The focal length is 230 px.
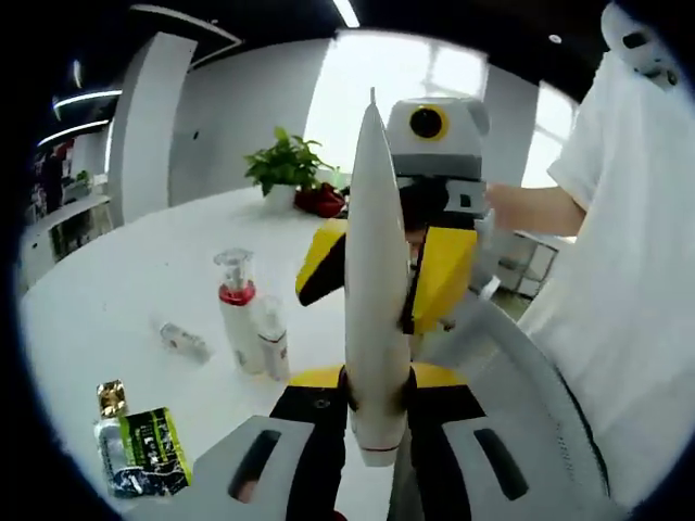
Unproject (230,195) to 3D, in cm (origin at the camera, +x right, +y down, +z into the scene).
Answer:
(-81.1, -42.0, 112.5)

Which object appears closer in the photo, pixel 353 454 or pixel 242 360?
pixel 353 454

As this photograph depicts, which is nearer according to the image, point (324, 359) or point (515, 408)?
point (515, 408)

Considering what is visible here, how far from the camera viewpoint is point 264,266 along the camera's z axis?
52.0cm

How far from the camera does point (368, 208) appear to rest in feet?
0.234

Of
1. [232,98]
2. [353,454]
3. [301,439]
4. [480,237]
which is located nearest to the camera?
[301,439]

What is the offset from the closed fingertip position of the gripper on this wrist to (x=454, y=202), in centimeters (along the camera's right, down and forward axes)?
(5.2, -8.8, 0.0)

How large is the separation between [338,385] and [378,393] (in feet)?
0.057

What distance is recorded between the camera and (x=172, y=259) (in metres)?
0.438

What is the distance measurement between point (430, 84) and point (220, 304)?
2507 millimetres

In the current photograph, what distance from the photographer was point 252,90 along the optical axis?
1800mm

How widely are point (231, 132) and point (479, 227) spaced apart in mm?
2985

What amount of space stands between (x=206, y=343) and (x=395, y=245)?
13.92 inches

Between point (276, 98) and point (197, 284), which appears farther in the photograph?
point (276, 98)

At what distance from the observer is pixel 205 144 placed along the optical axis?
2035 millimetres

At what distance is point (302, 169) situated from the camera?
0.909 m

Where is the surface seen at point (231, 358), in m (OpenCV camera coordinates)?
(-0.199, 0.132, 0.271)

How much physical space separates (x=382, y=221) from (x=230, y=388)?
0.975 ft

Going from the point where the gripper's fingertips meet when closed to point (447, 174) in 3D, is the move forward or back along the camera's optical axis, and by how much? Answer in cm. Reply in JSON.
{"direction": "forward", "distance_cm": 2.5}

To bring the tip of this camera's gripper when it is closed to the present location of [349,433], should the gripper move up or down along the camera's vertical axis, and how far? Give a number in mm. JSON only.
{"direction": "down", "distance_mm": 146}

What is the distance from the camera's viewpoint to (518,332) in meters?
0.205

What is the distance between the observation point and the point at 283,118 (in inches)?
77.50

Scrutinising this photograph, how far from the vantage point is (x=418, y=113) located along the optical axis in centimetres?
13.1

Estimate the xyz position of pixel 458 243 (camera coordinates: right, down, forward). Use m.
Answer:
(0.036, -0.010, 0.087)

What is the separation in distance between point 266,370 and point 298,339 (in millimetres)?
88

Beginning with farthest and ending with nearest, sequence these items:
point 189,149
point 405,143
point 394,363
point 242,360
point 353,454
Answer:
point 189,149 > point 242,360 > point 353,454 > point 405,143 > point 394,363

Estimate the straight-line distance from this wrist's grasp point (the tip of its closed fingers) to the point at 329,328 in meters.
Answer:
0.271
